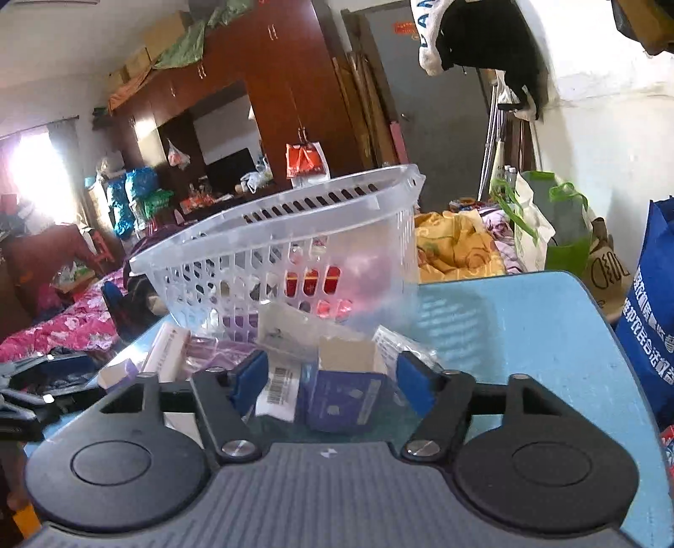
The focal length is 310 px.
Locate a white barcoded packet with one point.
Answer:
[280, 386]

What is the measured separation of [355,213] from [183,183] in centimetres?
334.4

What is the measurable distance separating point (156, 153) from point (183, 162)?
343mm

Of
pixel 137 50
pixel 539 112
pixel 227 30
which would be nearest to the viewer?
pixel 539 112

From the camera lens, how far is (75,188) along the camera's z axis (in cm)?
258.9

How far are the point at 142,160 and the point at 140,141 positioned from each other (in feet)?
0.738

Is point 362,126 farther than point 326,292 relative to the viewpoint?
Yes

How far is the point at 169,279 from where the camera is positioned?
0.876 ft

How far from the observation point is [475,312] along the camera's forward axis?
25.5 cm

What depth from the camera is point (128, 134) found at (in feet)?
8.952

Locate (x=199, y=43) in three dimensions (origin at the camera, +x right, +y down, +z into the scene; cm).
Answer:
(-120.2, -213.2, 201.5)

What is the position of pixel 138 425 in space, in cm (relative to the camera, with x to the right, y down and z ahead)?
(-4.5, 3.3, 5.7)

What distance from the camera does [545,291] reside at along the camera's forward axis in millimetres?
245

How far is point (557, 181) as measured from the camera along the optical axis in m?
0.631

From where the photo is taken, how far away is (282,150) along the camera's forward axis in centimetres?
238.2

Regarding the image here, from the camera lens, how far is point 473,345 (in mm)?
218

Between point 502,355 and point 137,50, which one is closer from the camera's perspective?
point 502,355

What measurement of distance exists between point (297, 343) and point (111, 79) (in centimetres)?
423.4
